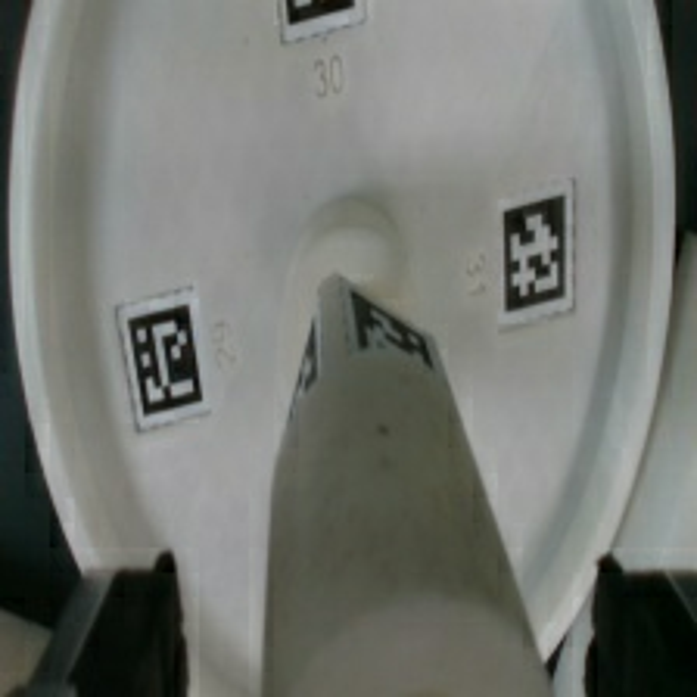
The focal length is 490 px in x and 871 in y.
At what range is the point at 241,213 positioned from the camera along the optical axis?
15.5 centimetres

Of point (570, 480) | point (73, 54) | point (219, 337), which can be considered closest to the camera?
point (73, 54)

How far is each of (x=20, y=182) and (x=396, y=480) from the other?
0.122 meters

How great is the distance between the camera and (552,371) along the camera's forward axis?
0.174 metres

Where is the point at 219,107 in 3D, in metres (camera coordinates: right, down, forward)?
(-0.040, -0.040, 0.148)

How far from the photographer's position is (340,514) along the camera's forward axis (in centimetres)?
6.9

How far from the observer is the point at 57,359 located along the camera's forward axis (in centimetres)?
15.0

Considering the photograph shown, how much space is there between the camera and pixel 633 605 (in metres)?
0.074

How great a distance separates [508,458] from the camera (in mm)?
179

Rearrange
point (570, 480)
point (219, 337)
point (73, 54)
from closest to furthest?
point (73, 54) < point (219, 337) < point (570, 480)

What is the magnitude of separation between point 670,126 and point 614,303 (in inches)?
1.43

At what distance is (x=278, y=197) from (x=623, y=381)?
0.400ft

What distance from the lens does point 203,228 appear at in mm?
154

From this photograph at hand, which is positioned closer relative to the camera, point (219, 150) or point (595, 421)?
point (219, 150)

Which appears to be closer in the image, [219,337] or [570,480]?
[219,337]

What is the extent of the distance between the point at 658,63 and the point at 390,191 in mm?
81

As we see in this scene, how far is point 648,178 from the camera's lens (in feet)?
0.505

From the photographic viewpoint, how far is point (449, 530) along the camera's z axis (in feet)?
0.214

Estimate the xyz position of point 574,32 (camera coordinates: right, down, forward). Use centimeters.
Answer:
(6.8, -5.4, 15.1)

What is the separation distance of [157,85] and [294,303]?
5.4cm

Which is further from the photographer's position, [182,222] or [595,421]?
[595,421]

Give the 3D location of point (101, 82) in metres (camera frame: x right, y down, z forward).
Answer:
(-0.073, -0.042, 0.142)
